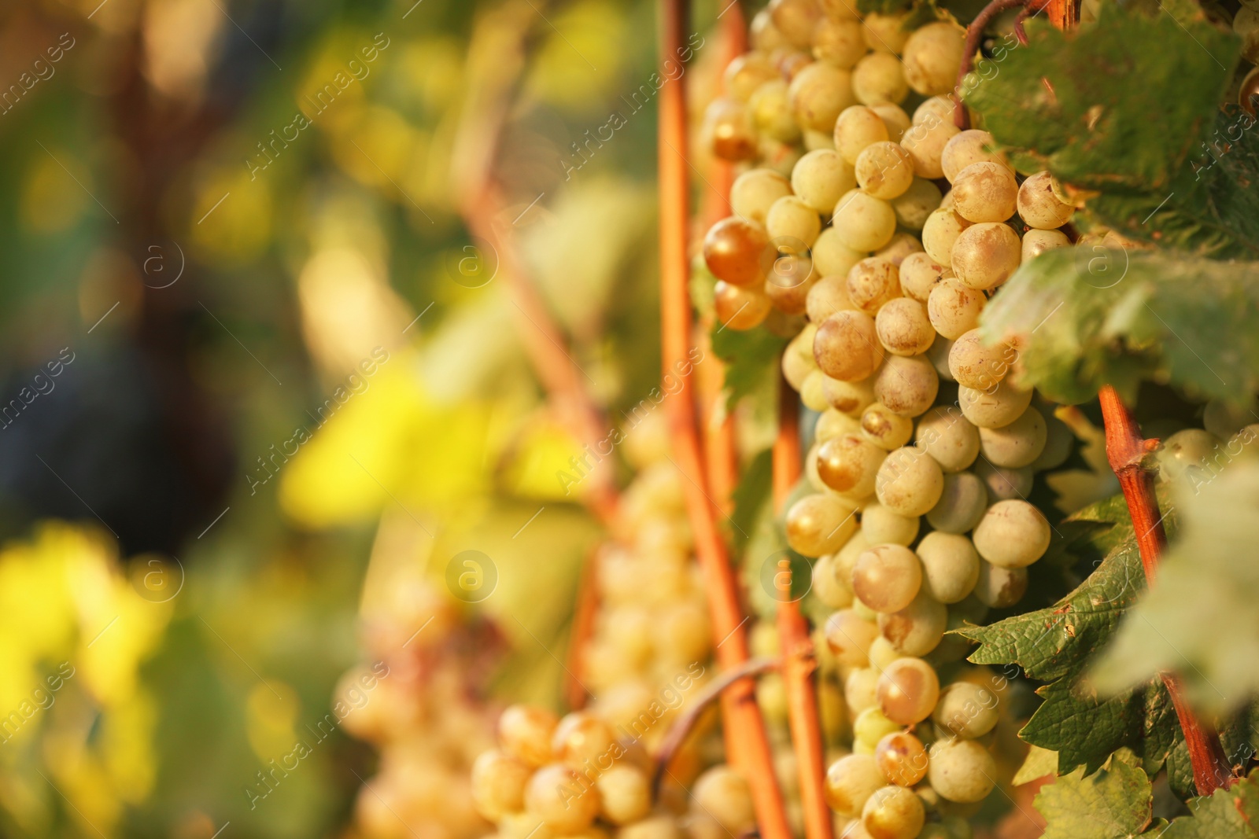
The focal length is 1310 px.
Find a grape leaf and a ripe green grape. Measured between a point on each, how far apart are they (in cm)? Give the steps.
Grape leaf: at (1076, 647), depth ≈ 25.7 cm
Ripe green grape: at (1013, 534), depth ≈ 26.8 cm
Difference across the image ≈ 2.3 cm
Depth difference = 26.8 - 25.7 = 1.1 cm
Distance = √(difference across the image² + depth difference²) = √(2.3² + 1.1²) = 2.5 cm
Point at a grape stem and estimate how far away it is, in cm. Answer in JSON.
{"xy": [1151, 555], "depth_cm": 24.5}
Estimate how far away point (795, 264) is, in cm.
29.7
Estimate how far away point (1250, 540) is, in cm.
18.7
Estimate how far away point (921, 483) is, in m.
0.268
